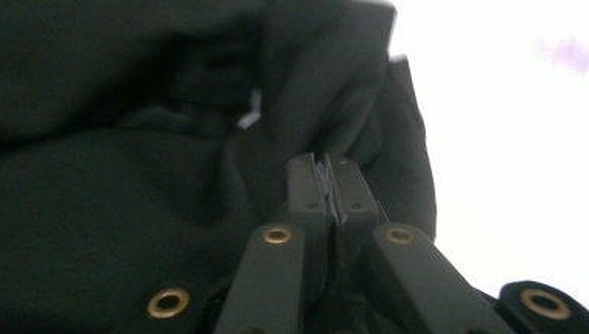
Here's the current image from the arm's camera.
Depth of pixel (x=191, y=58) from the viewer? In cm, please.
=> 15.8 centimeters
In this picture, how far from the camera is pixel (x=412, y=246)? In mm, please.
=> 68 millimeters
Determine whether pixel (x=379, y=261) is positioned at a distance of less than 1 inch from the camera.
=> No
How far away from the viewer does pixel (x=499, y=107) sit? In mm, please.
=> 225 millimeters
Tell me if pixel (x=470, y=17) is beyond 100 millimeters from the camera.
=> Yes
